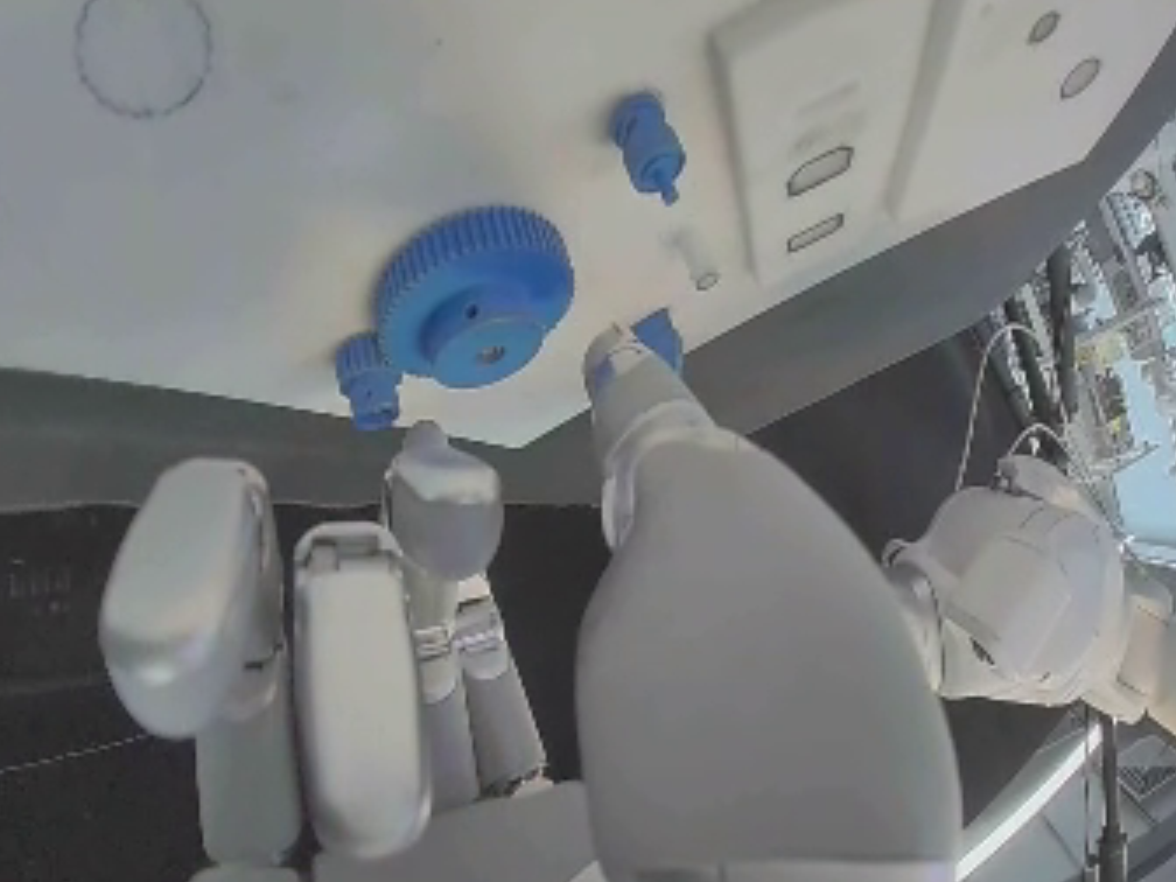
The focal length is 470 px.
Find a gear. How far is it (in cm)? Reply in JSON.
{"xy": [474, 302], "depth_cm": 11.8}
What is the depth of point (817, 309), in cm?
25.6
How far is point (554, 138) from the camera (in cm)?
9.7
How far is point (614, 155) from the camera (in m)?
0.108
